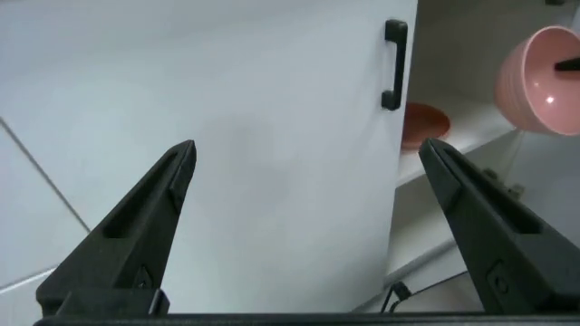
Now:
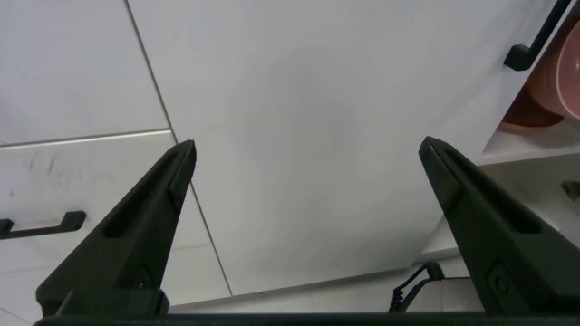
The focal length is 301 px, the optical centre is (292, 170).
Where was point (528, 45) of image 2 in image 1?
[392, 89]
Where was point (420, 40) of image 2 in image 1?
[307, 109]
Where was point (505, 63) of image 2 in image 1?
[382, 106]
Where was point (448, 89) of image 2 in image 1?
[346, 137]
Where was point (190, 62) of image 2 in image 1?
[104, 185]
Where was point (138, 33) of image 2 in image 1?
[42, 176]
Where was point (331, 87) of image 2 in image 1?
[245, 166]
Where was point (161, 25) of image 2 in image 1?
[65, 163]
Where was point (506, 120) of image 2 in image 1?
[408, 141]
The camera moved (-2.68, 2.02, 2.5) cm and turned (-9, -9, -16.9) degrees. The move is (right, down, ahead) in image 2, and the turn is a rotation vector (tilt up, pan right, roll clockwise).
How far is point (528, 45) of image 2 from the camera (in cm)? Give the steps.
In image 1: (392, 89)
Lens distortion: small
With the camera's turn undone = (392, 89) rotated by (9, 9, 16.9) degrees = (484, 73)
Disparity in x = 484 − 528 = -44 px
Pixels from centre = 484 − 292 = 192 px
Depth = (focal length × move right − pixels from centre × move ahead) ÷ disparity = (301 × (-2.68) − 192 × 2.5) ÷ (-44) = (-806.68 − 480) ÷ (-44) = -1286.68 ÷ (-44) = 29.2 cm
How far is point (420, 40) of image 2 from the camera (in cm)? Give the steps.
In image 1: (307, 109)
Lens distortion: small
With the camera's turn undone = (307, 109) rotated by (9, 9, 16.9) degrees = (382, 71)
Disparity in x = 382 − 420 = -38 px
Pixels from centre = 382 − 292 = 90 px
Depth = (focal length × move right − pixels from centre × move ahead) ÷ disparity = (301 × (-2.68) − 90 × 2.5) ÷ (-38) = (-806.68 − 225) ÷ (-38) = -1031.68 ÷ (-38) = 27.1 cm
